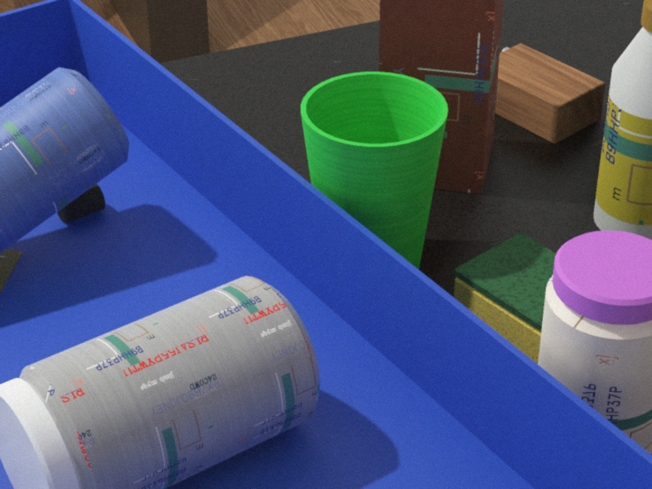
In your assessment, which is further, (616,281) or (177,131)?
(177,131)

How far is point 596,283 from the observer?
666mm

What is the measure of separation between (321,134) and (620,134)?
0.192 meters

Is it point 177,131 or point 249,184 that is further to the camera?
point 177,131

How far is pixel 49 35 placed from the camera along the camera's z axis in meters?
1.007

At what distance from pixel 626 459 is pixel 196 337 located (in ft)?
0.684

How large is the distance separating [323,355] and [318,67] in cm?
33.8

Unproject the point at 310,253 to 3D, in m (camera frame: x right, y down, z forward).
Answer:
(-0.009, 0.005, 0.826)

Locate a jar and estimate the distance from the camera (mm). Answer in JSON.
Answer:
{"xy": [603, 327], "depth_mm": 666}

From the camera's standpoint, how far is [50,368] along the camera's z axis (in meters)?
0.665

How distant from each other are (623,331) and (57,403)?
0.264 m

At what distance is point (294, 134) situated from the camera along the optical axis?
0.993 meters

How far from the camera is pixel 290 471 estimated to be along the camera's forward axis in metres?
0.723

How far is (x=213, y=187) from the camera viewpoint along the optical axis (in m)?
0.907

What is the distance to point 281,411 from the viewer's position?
0.702 m

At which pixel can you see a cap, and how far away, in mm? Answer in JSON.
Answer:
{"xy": [83, 204], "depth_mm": 896}

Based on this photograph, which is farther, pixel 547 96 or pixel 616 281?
pixel 547 96

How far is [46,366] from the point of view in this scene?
66.8 centimetres

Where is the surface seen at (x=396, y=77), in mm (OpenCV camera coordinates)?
(41, -98, 833)
